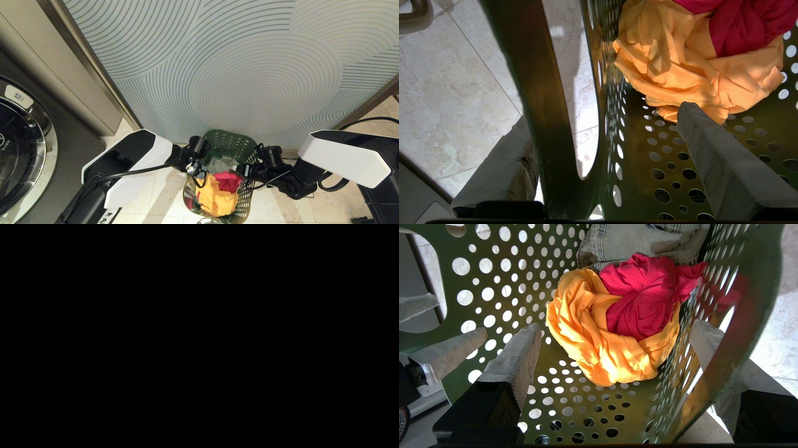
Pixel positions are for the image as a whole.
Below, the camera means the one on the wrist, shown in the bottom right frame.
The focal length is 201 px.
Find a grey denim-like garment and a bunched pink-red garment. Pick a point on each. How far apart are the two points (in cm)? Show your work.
Grey denim-like garment: at (623, 239), depth ≈ 33.9 cm
Bunched pink-red garment: at (645, 299), depth ≈ 29.0 cm
Difference across the image ≈ 11.3 cm
Depth difference = 33.9 − 29.0 = 4.9 cm
Total distance = √(difference across the image² + depth difference²) = √(11.3² + 4.9²) = 12.3 cm
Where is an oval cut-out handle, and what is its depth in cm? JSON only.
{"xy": [423, 286], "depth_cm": 76.7}
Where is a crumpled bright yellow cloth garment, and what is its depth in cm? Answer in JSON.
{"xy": [592, 348], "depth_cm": 33.3}
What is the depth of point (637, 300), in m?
0.30
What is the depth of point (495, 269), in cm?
27.7
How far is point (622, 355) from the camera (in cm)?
31.5
